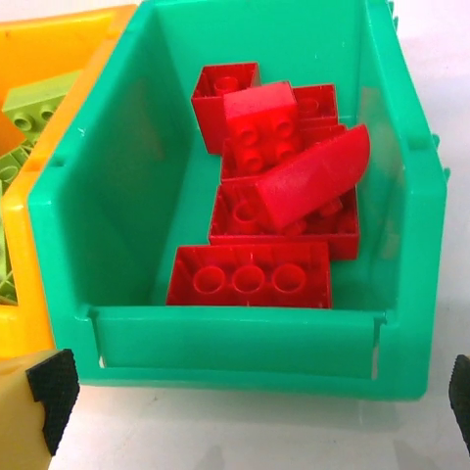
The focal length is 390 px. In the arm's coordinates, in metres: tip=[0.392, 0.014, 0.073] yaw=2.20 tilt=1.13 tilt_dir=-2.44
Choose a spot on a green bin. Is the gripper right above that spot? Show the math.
Green bin: pixel (240, 343)
Spot straight below the gripper: (285, 426)
Gap right in the image ≈ -0.010 m
Gap up in the image ≈ 0.016 m
Image right, in the arm's axes = (cos(yaw), sin(yaw)) = (cos(2.20), sin(2.20)) = (-0.589, 0.808)
Image up, in the arm's axes = (-sin(yaw), cos(yaw)) = (-0.808, -0.589)
Move = gap right × image right + gap up × image up = -0.010 × (-0.589, 0.808) + 0.016 × (-0.808, -0.589) = (-0.007, -0.018) m
Target = tip + move = (0.392, 0.014) + (-0.007, -0.018) = (0.385, -0.004) m
Length of the move = √((-0.007)² + (-0.018)²) = 0.019 m
Lined up (within 0.02 m)? 0.019 < 0.02, so yes
